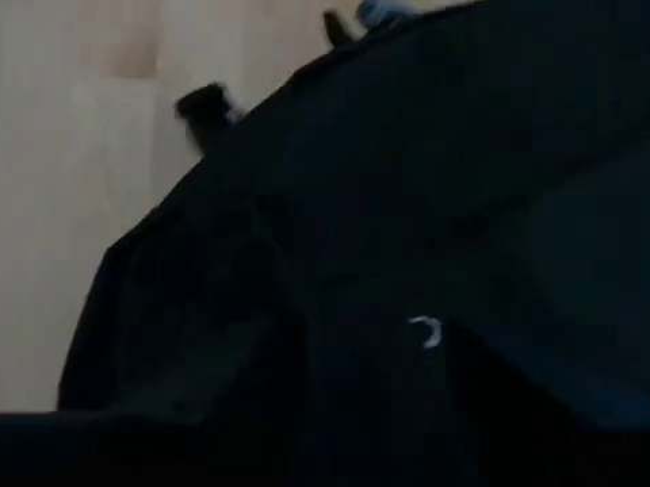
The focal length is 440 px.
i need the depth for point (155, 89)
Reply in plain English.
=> The range from the camera to point (155, 89) is 21.9 centimeters.
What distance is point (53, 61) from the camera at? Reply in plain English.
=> The distance from the camera to point (53, 61) is 21.4 centimeters.
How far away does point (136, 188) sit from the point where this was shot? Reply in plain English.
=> Seen from the camera, point (136, 188) lies at a depth of 21.1 centimeters.
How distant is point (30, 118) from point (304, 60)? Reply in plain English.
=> The estimated distance from point (30, 118) to point (304, 60) is 13.7 centimeters.
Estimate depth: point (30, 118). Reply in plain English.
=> The distance from the camera to point (30, 118) is 20.9 centimeters.
